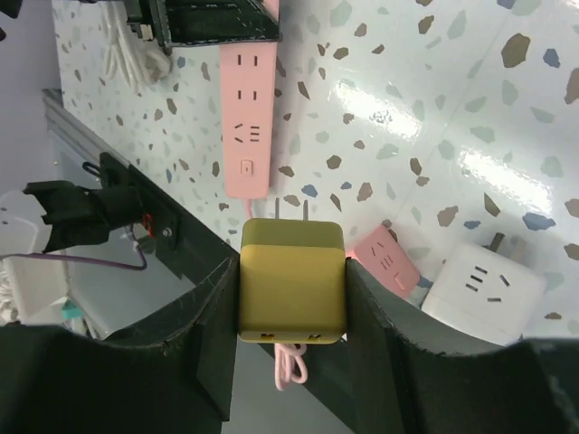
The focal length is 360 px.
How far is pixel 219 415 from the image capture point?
0.101m

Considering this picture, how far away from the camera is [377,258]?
28.6 cm

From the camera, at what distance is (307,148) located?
1.107ft

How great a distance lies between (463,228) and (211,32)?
0.776 feet

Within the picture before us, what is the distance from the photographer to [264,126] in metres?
0.318

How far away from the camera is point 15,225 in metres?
0.391

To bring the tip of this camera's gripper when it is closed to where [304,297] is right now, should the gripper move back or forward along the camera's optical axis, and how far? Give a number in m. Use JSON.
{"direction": "back", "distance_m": 0.020}

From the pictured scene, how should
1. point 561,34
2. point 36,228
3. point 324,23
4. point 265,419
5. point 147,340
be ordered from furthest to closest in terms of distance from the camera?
point 265,419 → point 36,228 → point 324,23 → point 561,34 → point 147,340

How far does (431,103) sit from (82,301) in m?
0.991

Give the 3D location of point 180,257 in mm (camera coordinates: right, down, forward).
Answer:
(-176, 53, 539)

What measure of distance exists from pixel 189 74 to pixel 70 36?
276 mm

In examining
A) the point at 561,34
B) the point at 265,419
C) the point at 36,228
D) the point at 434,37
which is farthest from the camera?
the point at 265,419

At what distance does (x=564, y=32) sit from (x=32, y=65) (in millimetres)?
732

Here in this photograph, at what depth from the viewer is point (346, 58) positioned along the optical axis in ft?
0.931

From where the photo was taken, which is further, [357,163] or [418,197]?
[357,163]

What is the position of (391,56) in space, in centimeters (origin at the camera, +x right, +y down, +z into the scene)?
(7.0, -12.3, 26.3)

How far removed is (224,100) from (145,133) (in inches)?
9.60

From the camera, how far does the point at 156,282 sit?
2.037 ft

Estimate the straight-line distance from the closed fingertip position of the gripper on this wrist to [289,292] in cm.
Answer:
2.1

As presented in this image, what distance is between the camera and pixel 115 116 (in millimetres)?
522

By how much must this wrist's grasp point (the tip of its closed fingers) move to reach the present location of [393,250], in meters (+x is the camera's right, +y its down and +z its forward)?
(0.084, 0.006, 0.155)

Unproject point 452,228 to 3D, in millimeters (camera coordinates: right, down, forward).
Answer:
(123, 5, 280)

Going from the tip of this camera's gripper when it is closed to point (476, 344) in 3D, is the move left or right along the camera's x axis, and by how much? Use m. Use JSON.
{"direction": "right", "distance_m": 0.022}

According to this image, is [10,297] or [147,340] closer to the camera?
[147,340]

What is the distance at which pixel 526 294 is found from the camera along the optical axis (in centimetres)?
21.3

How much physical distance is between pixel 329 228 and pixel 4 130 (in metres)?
0.725

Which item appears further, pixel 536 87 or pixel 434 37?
pixel 434 37
